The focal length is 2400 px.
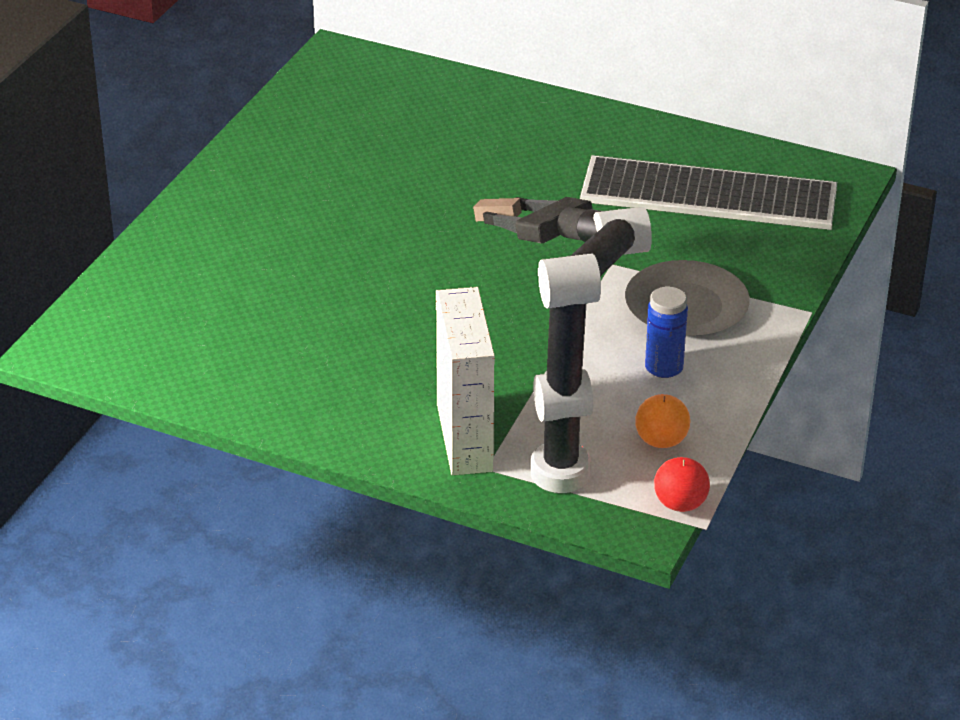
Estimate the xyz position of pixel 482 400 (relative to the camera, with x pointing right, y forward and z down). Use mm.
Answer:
(4, 3514, 59)

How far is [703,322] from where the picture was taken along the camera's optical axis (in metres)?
3.887

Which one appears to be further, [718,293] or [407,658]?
[407,658]

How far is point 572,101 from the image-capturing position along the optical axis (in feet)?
14.468

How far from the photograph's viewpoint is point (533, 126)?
4.344 metres

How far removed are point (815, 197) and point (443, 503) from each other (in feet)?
3.276

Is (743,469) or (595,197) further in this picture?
(743,469)

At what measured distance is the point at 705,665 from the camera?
14.153ft

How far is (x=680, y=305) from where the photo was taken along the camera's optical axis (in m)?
3.695

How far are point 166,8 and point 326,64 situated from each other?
169.5cm

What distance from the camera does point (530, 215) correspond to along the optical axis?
146.23 inches

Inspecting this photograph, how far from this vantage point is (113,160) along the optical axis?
5.570 m

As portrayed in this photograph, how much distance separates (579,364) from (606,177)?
0.820 m

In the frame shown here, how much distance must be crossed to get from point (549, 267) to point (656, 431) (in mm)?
402

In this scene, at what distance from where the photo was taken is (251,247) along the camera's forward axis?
404.9 cm

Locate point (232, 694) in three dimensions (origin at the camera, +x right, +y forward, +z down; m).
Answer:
(-0.439, 4.253, 0.594)

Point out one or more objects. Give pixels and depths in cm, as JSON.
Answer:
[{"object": "plate", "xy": [703, 290], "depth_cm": 395.4}, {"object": "block", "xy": [498, 207], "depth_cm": 379.5}]

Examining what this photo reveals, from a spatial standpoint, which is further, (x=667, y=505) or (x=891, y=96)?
(x=891, y=96)
